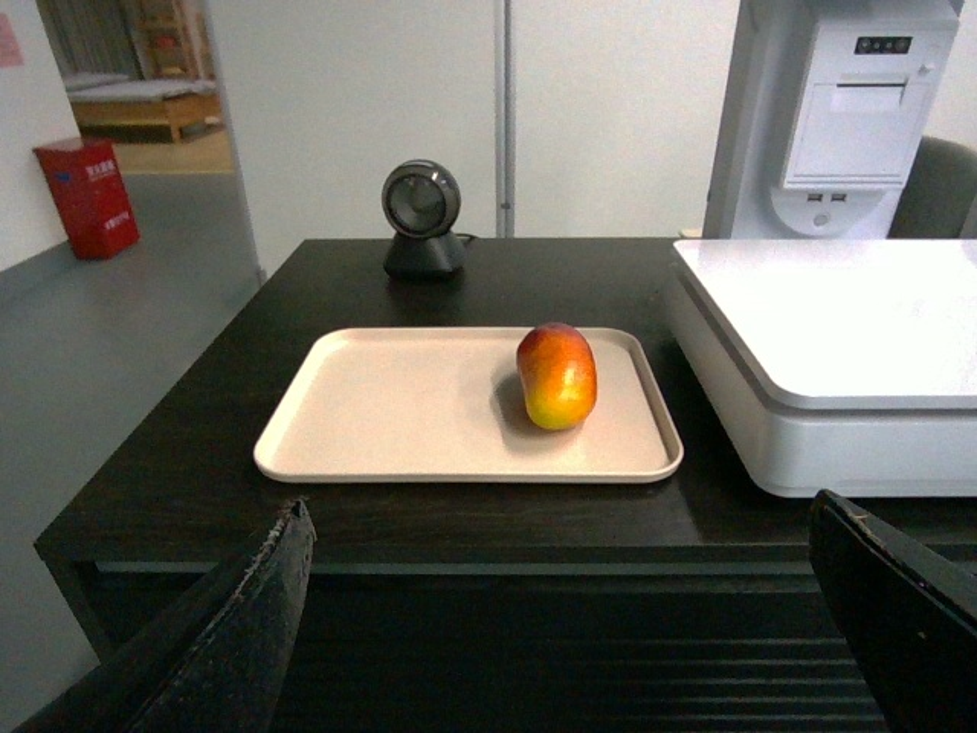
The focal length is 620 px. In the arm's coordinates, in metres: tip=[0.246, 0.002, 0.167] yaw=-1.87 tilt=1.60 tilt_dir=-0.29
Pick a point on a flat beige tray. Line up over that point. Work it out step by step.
Flat beige tray: pixel (414, 413)
Going straight down, the gripper lands: below the picture
Offset right in the picture ≈ -0.078 m
Offset up in the picture ≈ 0.344 m
Picture right, in the arm's axes = (cos(yaw), sin(yaw)) = (cos(-1.87), sin(-1.87)) = (-0.295, -0.956)
Picture up, in the arm's axes = (-sin(yaw), cos(yaw)) = (0.956, -0.295)
Move = offset right × picture right + offset up × picture up = -0.078 × (-0.295, -0.956) + 0.344 × (0.956, -0.295) = (0.352, -0.027) m
Goal = tip + move = (0.246, 0.002) + (0.352, -0.027) = (0.598, -0.025) m
Length of the move = √(0.352² + (-0.027)²) = 0.353 m
Lined up before moving (within 0.02 m)? 0.353 ≥ 0.02, so no
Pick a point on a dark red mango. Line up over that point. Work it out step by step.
Dark red mango: pixel (557, 377)
Going straight down, the gripper lands: below the picture
Offset right in the picture ≈ 0.033 m
Offset up in the picture ≈ 0.317 m
Picture right, in the arm's axes = (cos(yaw), sin(yaw)) = (cos(-1.87), sin(-1.87)) = (-0.295, -0.956)
Picture up, in the arm's axes = (-sin(yaw), cos(yaw)) = (0.956, -0.295)
Move = offset right × picture right + offset up × picture up = 0.033 × (-0.295, -0.956) + 0.317 × (0.956, -0.295) = (0.293, -0.125) m
Goal = tip + move = (0.246, 0.002) + (0.293, -0.125) = (0.539, -0.123) m
Length of the move = √(0.293² + (-0.125)²) = 0.319 m
Lined up before moving (within 0.02 m)? 0.319 ≥ 0.02, so no
